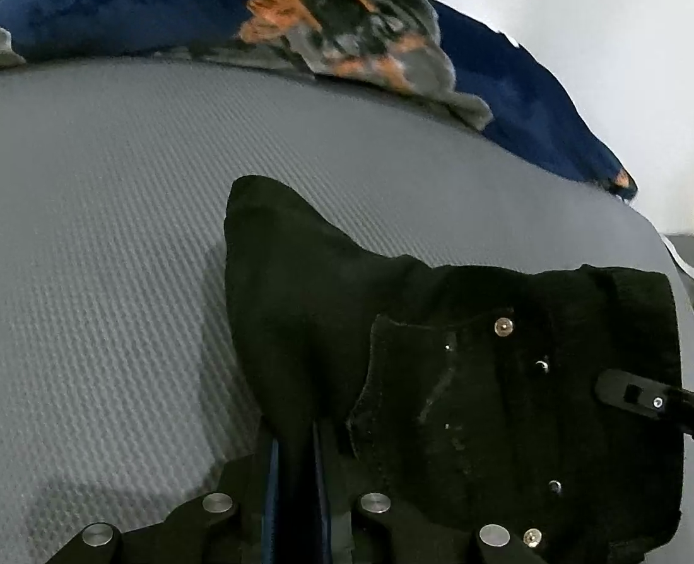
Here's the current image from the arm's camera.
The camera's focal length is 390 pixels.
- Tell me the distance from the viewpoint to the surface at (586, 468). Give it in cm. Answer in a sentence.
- The surface at (586, 468) appears at a camera distance of 13.4 centimeters.
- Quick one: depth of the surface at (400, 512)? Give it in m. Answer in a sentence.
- The depth of the surface at (400, 512) is 0.070 meters.
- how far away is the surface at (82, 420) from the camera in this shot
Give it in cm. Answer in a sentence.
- From the lens, the surface at (82, 420) is about 12.9 centimeters away.
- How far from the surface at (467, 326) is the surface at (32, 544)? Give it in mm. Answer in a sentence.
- The distance separating the surface at (32, 544) and the surface at (467, 326) is roughly 205 millimeters.
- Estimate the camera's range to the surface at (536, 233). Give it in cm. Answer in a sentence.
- The surface at (536, 233) sits 33.1 centimeters from the camera.
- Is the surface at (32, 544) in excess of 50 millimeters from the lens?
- Yes.
